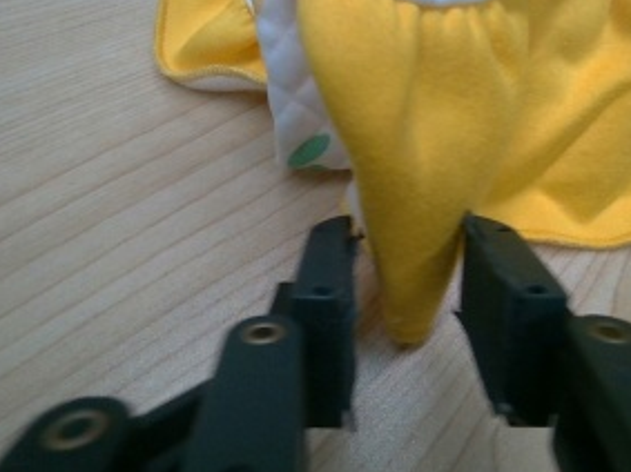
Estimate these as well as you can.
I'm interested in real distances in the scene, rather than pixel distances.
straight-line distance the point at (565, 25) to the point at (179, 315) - 121 mm.
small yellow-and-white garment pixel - (565, 105)
